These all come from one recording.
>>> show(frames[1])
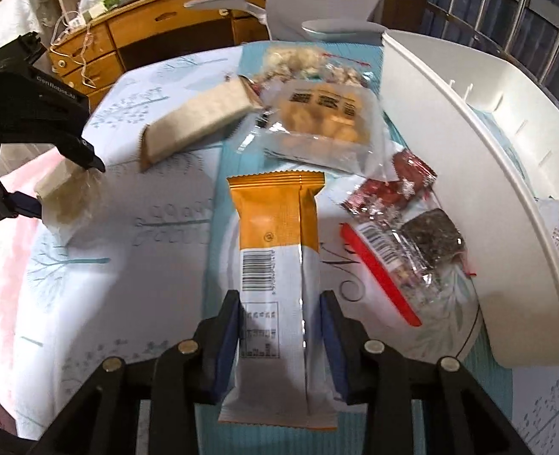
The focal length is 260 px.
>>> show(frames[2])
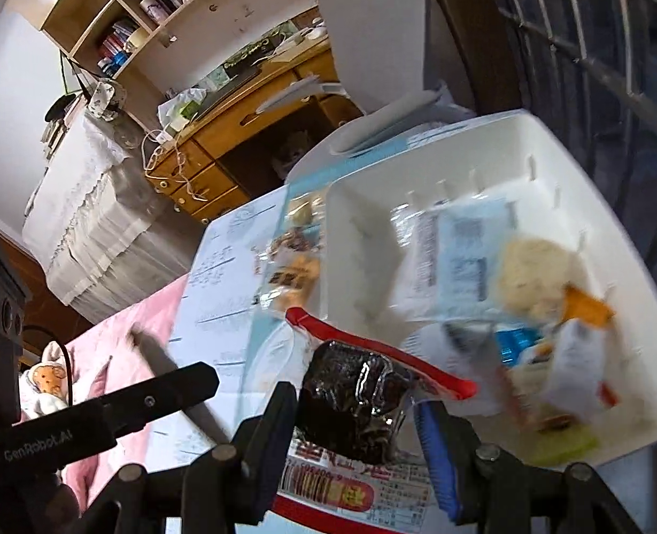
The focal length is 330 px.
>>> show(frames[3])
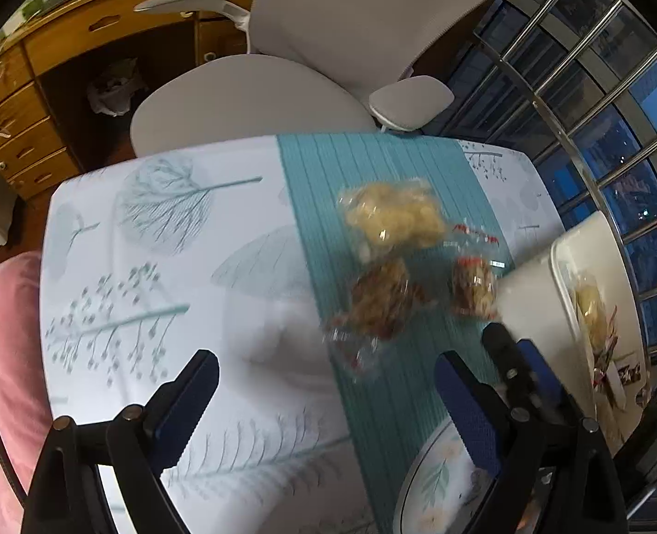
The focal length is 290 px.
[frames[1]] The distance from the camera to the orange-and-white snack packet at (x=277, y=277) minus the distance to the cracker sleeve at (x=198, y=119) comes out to -11 centimetres.
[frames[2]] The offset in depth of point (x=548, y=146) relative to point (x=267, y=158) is -137 centimetres.
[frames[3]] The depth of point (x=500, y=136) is 53 centimetres.
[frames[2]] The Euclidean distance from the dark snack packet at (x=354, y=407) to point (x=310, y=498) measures 4 centimetres.
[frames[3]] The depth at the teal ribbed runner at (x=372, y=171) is 26 centimetres.
